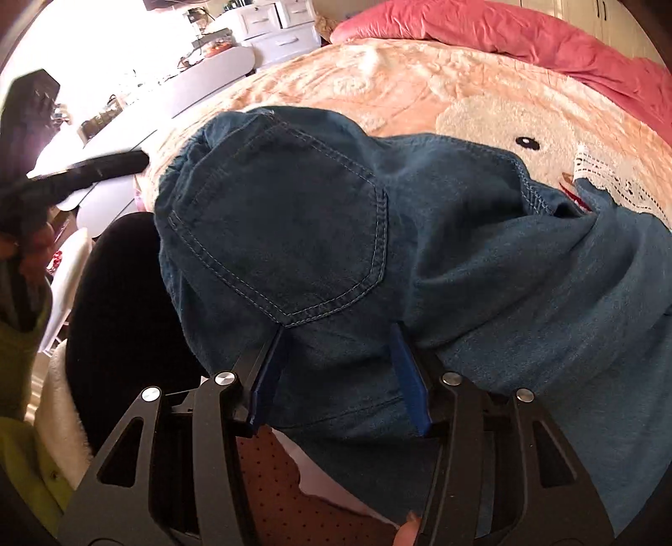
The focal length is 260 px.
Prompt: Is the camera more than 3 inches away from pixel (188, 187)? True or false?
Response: True

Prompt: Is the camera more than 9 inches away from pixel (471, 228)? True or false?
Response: False

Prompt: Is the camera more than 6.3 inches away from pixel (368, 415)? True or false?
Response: False

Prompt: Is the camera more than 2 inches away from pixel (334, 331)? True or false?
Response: True

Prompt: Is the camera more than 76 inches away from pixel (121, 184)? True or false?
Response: False

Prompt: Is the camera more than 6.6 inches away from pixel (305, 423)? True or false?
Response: False

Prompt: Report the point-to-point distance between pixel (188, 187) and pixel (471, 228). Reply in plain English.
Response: Measured point to point, pixel (188, 187) and pixel (471, 228) are 5.7 inches apart.

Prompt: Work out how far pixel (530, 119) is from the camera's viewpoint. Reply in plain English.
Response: Pixel (530, 119) has a depth from the camera of 7.5 inches.

